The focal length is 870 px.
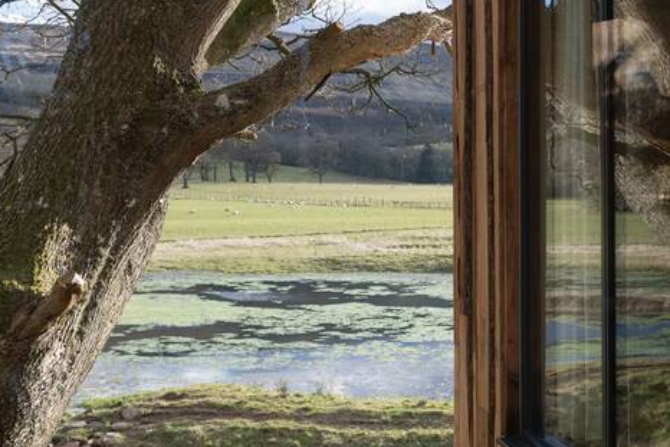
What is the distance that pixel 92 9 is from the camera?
3976 millimetres

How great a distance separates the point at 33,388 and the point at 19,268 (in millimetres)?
462

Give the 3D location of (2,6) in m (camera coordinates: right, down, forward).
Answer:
(-2.48, -1.62, 6.56)

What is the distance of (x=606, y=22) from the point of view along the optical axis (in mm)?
2295

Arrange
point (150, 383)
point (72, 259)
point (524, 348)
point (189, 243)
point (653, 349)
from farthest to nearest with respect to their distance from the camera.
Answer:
point (189, 243) → point (150, 383) → point (72, 259) → point (524, 348) → point (653, 349)

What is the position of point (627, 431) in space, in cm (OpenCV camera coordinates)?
(74, 53, 218)

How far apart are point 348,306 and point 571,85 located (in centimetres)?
1900

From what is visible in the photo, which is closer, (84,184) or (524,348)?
(524,348)

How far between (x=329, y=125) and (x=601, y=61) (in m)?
58.2

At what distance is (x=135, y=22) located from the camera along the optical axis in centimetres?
383

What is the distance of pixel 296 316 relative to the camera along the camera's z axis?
20158 mm

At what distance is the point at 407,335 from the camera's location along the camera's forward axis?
18200mm

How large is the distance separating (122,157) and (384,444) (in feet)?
23.3

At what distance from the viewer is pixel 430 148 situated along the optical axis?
158 ft

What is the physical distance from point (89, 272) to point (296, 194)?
47.3 metres

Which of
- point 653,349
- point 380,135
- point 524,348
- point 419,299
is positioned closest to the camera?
point 653,349

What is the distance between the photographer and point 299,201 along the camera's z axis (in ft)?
150

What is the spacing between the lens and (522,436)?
9.44ft

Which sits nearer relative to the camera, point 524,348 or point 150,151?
point 524,348

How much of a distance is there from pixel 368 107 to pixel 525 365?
5358 mm

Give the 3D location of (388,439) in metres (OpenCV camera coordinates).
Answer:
(0.63, 2.52, 10.15)

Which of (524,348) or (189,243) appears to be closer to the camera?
(524,348)

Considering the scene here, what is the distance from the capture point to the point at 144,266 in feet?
13.6
